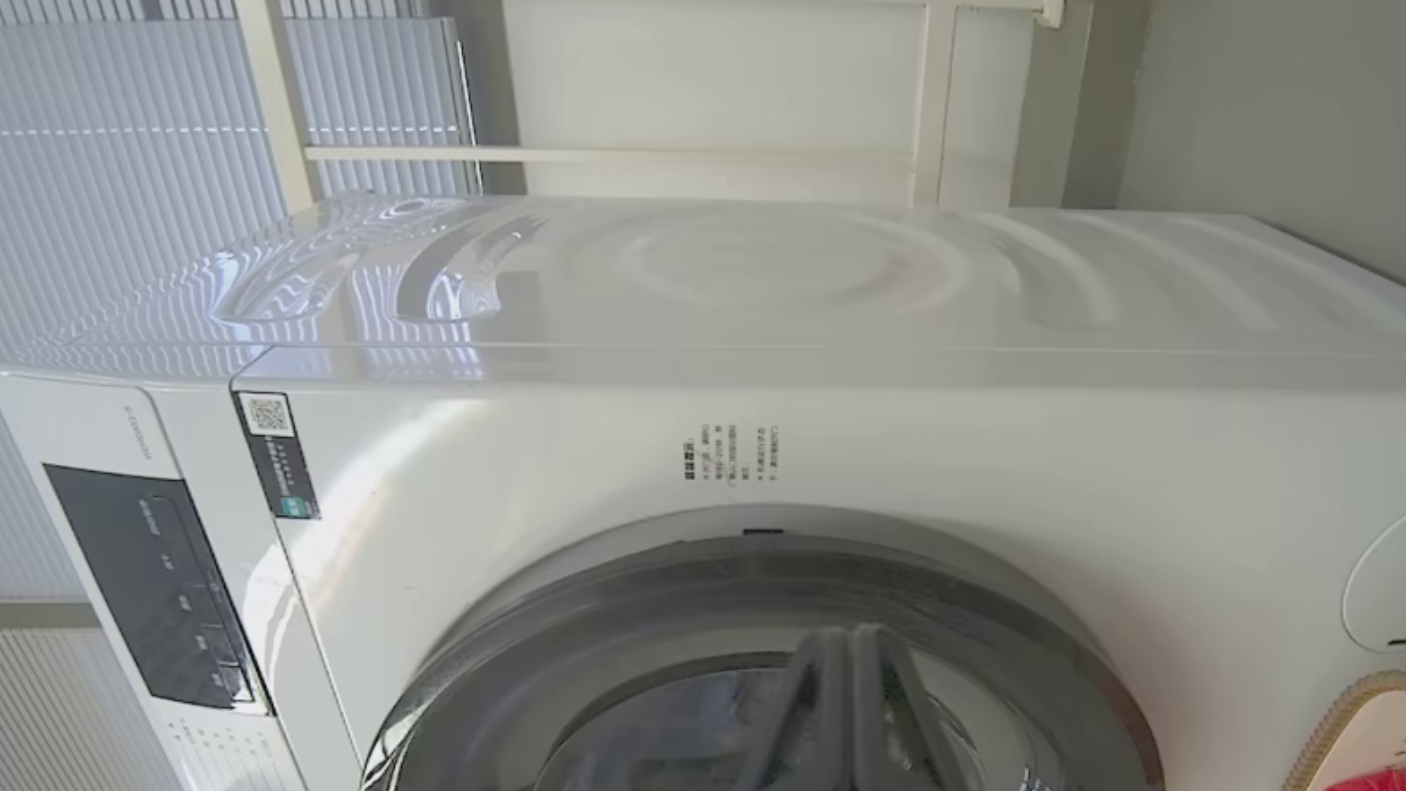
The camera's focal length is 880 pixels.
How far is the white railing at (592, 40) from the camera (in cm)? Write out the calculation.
Physical span ≈ 73.7 cm
Endpoints: (244, 40), (952, 40)
Span in pixels = 952 − 244 = 708 px
Distance = focal length × physical span ÷ span in pixels = 880 × 73.7 ÷ 708 = 91.6 cm
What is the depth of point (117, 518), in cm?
39.7
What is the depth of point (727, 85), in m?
1.03
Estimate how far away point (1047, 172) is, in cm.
101.4
